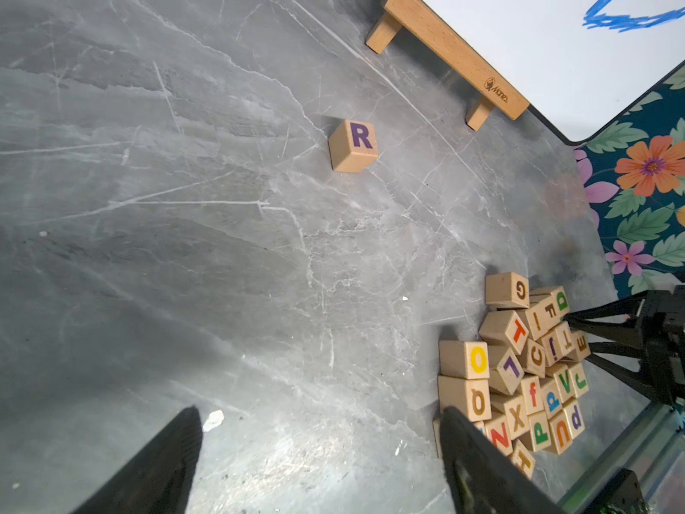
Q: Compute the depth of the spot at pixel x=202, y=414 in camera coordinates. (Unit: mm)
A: 168 millimetres
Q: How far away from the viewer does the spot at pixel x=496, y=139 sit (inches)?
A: 16.1 inches
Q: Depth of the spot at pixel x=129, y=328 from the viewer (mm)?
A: 158 millimetres
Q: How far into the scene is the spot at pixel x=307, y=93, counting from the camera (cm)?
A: 25.6 centimetres
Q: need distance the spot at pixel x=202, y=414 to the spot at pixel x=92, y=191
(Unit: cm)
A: 14.0 centimetres
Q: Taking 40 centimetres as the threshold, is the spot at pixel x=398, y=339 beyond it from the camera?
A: Nope
